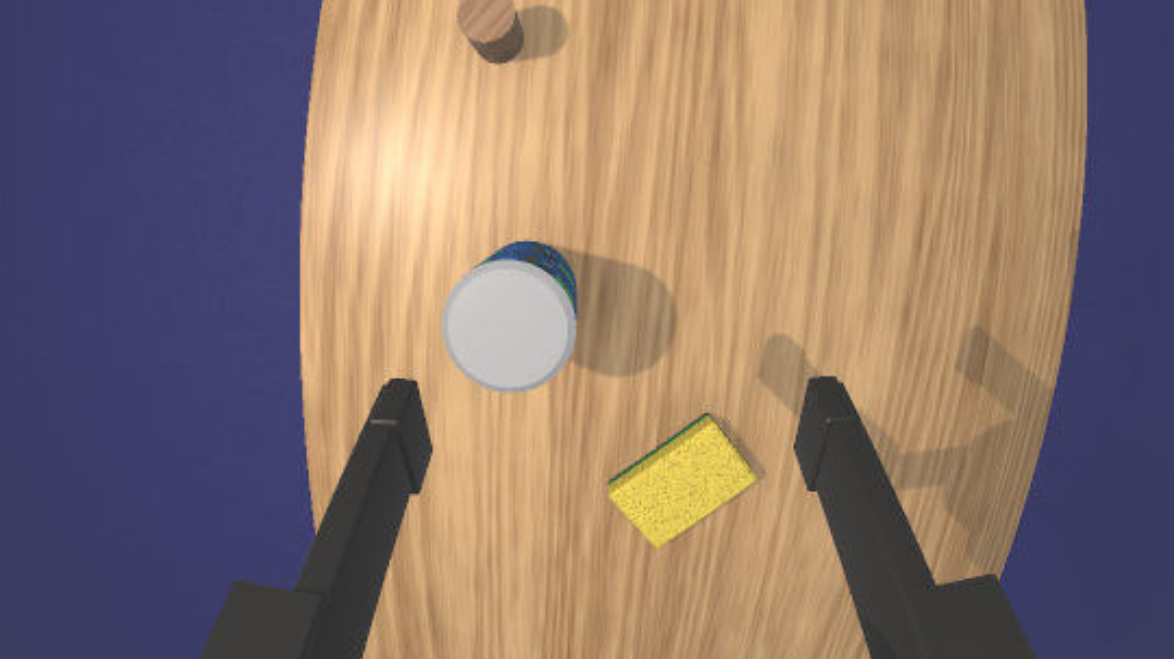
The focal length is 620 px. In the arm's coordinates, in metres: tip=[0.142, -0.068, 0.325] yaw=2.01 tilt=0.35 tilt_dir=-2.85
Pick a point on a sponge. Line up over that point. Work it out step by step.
Sponge: pixel (681, 481)
Where the gripper would land: (590, 273)
Error right in the picture ≈ 0.060 m
Error up in the picture ≈ -0.143 m
Picture right, in the arm's axes = (cos(yaw), sin(yaw)) = (cos(2.01), sin(2.01)) = (-0.425, 0.905)
Picture up, in the arm's axes = (-sin(yaw), cos(yaw)) = (-0.905, -0.425)
Move = error right × picture right + error up × picture up = 0.060 × (-0.425, 0.905) + (-0.143) × (-0.905, -0.425) = (0.104, 0.115) m
Goal = tip + move = (0.142, -0.068) + (0.104, 0.115) = (0.246, 0.047) m
Distance to move = √(0.104² + 0.115²) = 0.155 m
Lined up already (within 0.02 m)? 0.155 ≥ 0.02, so no
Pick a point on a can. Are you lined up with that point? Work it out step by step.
Can: pixel (511, 318)
Where the gripper would land: (590, 273)
Error right in the picture ≈ -0.040 m
Error up in the picture ≈ -0.005 m
Picture right, in the arm's axes = (cos(yaw), sin(yaw)) = (cos(2.01), sin(2.01)) = (-0.425, 0.905)
Picture up, in the arm's axes = (-sin(yaw), cos(yaw)) = (-0.905, -0.425)
Move = error right × picture right + error up × picture up = -0.040 × (-0.425, 0.905) + (-0.005) × (-0.905, -0.425) = (0.022, -0.034) m
Goal = tip + move = (0.142, -0.068) + (0.022, -0.034) = (0.164, -0.102) m
Distance to move = √(0.022² + (-0.034)²) = 0.040 m
Lined up (within 0.02 m)? 0.040 ≥ 0.02, so no
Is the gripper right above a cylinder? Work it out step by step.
Cylinder: pixel (492, 25)
Where the gripper would land: (590, 273)
Error right in the picture ≈ -0.057 m
Error up in the picture ≈ 0.151 m
Picture right, in the arm's axes = (cos(yaw), sin(yaw)) = (cos(2.01), sin(2.01)) = (-0.425, 0.905)
Picture up, in the arm's axes = (-sin(yaw), cos(yaw)) = (-0.905, -0.425)
Move = error right × picture right + error up × picture up = -0.057 × (-0.425, 0.905) + 0.151 × (-0.905, -0.425) = (-0.112, -0.116) m
Goal = tip + move = (0.142, -0.068) + (-0.112, -0.116) = (0.030, -0.184) m
Distance to move = √((-0.112)² + (-0.116)²) = 0.161 m
Lined up (within 0.02 m)? 0.161 ≥ 0.02, so no
